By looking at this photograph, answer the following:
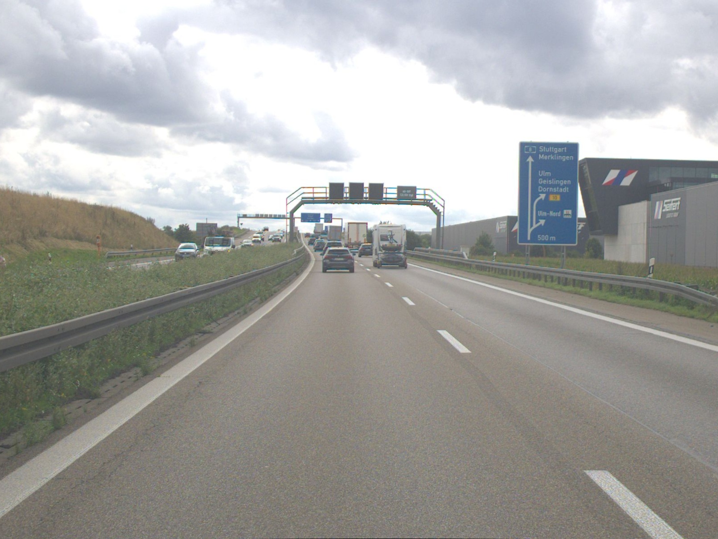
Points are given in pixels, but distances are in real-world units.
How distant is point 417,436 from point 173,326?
10532 millimetres

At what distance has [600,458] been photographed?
11.1 meters

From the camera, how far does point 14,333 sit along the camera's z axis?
13.6 meters

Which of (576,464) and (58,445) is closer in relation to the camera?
(576,464)

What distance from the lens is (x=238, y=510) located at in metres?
8.96

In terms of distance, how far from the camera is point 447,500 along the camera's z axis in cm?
932

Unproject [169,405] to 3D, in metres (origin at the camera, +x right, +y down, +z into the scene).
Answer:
(-1.83, 1.31, 14.90)

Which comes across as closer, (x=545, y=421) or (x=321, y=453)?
(x=321, y=453)

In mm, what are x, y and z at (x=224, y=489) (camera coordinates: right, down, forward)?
(-852, 1384, 9766)

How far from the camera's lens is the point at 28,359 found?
13367mm

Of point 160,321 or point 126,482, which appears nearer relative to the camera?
point 126,482

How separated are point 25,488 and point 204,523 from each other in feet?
5.89

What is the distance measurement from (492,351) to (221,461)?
38.9 ft

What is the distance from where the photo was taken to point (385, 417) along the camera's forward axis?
45.4ft

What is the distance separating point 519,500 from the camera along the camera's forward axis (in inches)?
371

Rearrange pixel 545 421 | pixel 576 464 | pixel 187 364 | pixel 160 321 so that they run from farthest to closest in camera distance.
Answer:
pixel 160 321
pixel 187 364
pixel 545 421
pixel 576 464

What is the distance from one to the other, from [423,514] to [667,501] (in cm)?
155

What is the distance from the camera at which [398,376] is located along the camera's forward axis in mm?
18312

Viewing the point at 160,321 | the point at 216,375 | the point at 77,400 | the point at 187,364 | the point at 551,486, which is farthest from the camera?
the point at 160,321

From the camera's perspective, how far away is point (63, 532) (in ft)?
27.6

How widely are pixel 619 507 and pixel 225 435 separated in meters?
4.36

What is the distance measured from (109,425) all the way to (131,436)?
883 mm

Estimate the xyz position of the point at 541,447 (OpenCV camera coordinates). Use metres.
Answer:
(1.41, 1.36, 11.87)
